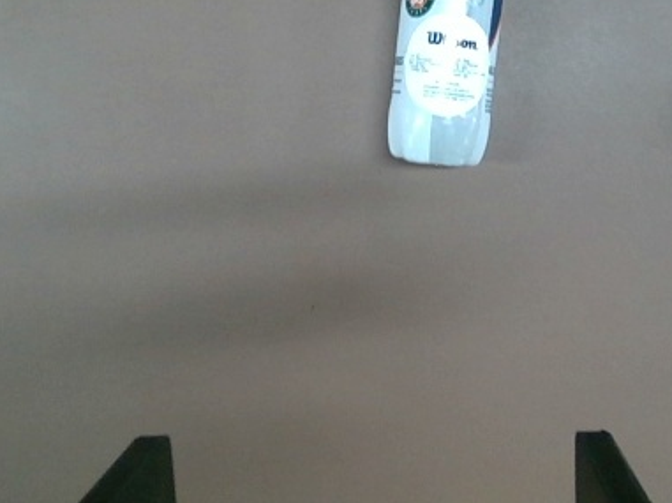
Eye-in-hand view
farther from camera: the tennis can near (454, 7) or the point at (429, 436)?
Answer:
point at (429, 436)
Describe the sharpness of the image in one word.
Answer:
Soft
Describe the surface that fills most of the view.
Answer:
A plain, brownish-grey flat surface
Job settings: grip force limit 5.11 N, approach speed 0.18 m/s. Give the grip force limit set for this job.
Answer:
5.11 N
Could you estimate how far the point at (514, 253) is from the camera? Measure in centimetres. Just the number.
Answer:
55
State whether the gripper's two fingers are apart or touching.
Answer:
The two gripper fingers are apart.
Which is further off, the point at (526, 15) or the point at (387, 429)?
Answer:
point at (387, 429)
